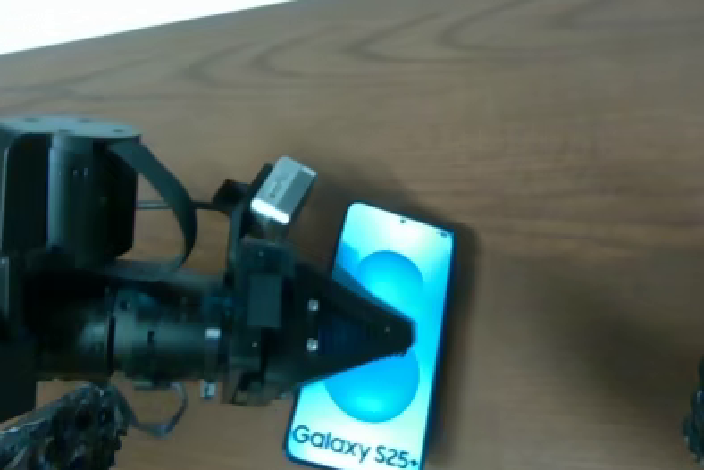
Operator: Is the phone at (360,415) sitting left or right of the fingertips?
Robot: left
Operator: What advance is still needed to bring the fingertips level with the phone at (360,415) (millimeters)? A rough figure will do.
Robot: 164
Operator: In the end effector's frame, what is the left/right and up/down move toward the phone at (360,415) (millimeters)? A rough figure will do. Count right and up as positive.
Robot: -14, -154
